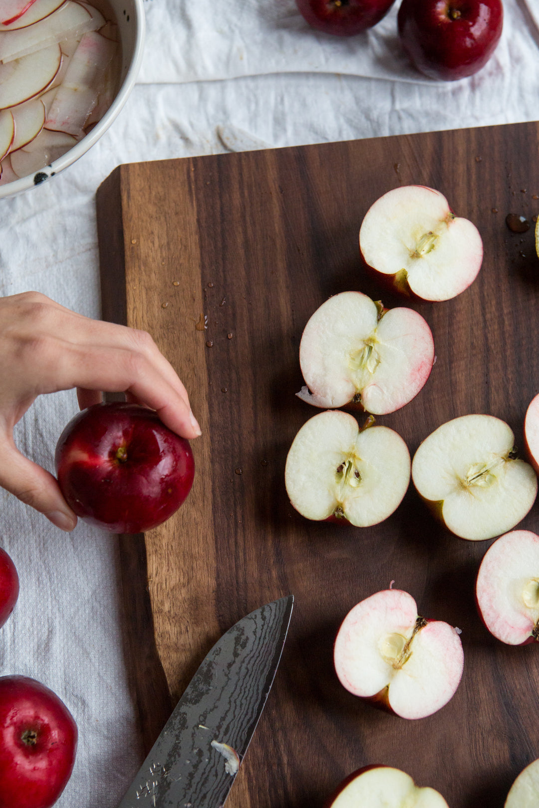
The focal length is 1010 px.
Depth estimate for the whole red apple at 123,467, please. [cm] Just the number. 50.1
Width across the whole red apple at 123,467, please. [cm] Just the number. 7.0
